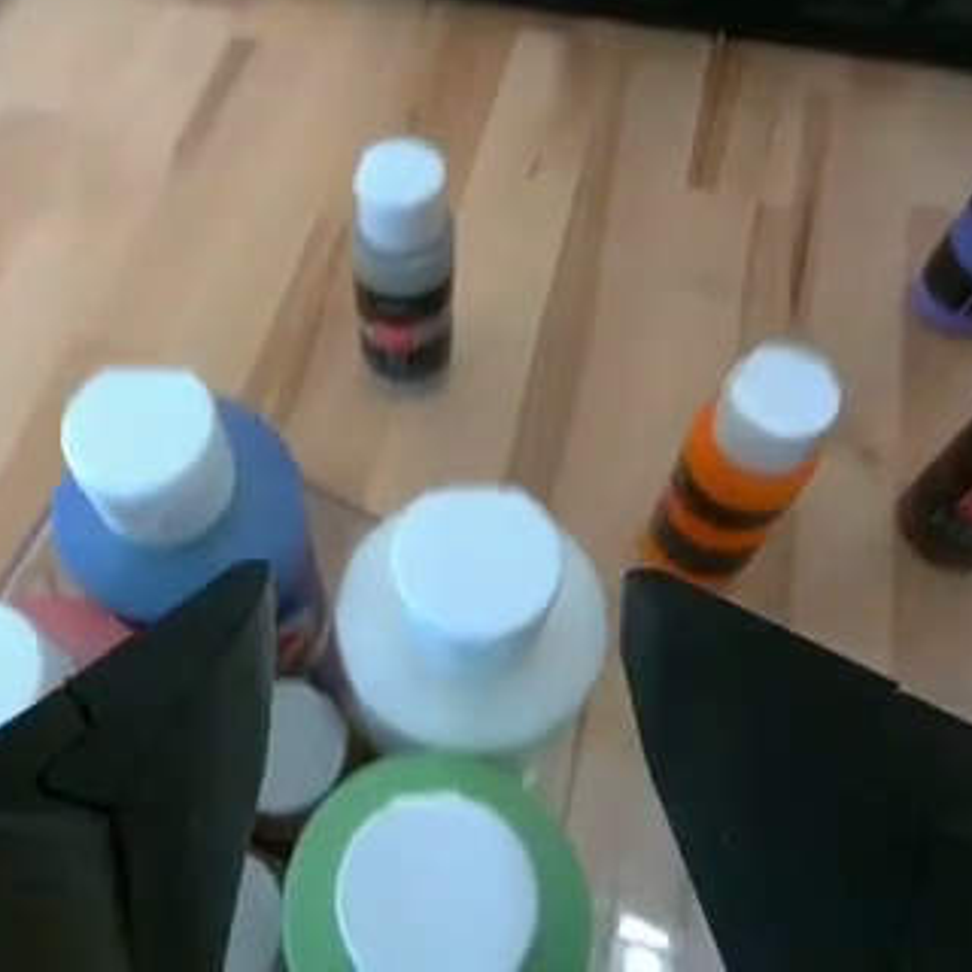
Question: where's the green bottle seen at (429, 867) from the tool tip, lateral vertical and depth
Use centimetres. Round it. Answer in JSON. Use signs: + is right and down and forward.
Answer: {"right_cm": 0, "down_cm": 4, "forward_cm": 1}

